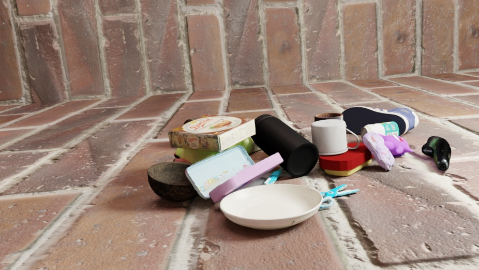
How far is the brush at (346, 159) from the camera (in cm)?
111.6
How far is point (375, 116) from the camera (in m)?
1.425
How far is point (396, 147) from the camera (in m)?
1.164
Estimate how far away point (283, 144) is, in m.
1.086
